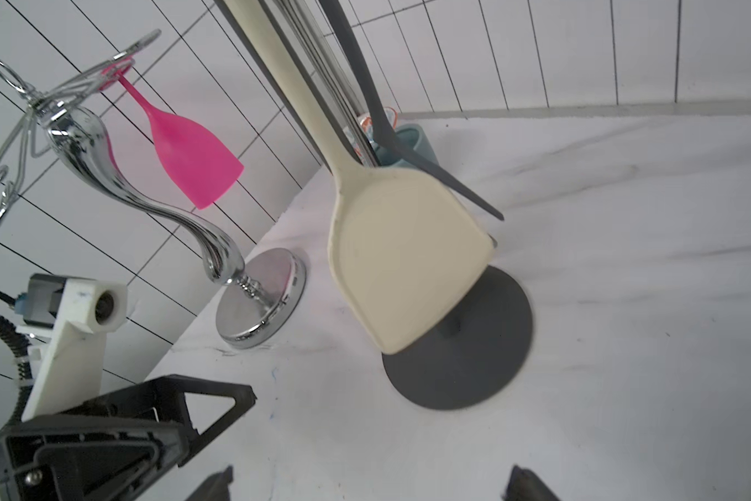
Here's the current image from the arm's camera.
**How far forward along the gripper's pointing direction does the chrome stand at [258, 302] sit relative to the gripper's fingertips? Give it in meters.**
About 0.37 meters.

**Compute the displacement from the fingertips to the spatula at [409, 251] in the end-effector frame. Give it in meters.**
Travel 0.02 meters right, 0.00 meters up and 0.15 meters forward.

**Is the chrome stand at [258, 302] further left than the gripper is?**
Yes

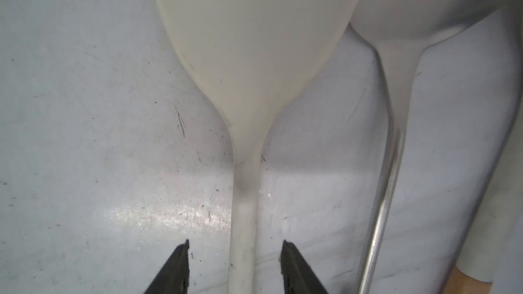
**Compute the displacement from the fingertips to the wooden handle at [466, 292] in the end-effector frame. Give it in meters.**
Travel 0.15 meters right, 0.05 meters down and 0.02 meters forward.

